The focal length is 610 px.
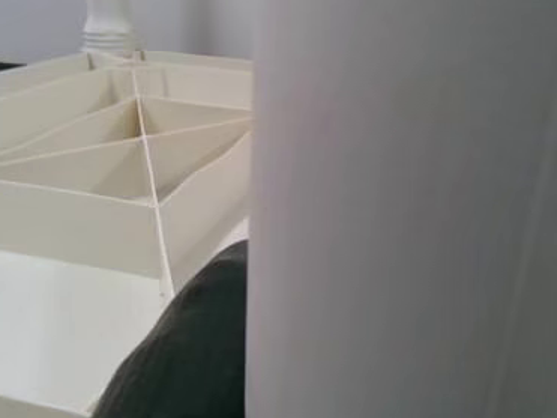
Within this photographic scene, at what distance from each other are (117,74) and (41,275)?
263mm

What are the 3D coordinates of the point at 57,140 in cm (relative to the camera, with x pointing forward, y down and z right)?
(33.9, -3.7, -11.8)

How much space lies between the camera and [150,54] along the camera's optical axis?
551mm

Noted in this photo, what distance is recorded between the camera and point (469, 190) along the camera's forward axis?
49 mm

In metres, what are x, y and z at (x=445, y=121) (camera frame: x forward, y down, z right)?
(0.047, -0.007, 0.013)

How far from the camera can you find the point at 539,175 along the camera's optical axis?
47mm

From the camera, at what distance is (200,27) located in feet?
2.12

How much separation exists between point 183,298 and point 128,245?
0.636 feet

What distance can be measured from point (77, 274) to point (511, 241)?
0.24 meters

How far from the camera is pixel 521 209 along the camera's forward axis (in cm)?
4.8

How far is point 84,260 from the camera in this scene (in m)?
0.27

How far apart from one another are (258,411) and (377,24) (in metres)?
0.04

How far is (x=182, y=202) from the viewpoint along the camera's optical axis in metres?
0.27

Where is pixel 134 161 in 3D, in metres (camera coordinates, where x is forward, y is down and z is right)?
(0.326, -0.025, -0.074)

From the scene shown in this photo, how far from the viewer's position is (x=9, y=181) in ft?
0.95

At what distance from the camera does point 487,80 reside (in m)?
0.04
